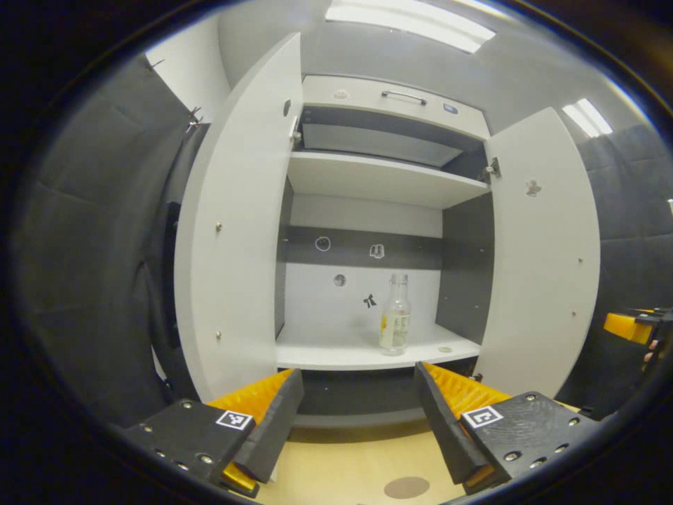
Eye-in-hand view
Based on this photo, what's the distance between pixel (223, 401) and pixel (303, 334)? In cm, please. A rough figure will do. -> 49 cm
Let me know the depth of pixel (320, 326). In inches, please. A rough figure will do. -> 25 in
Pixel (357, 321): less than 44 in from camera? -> Yes
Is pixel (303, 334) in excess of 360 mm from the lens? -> Yes
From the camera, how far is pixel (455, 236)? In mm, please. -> 616 mm
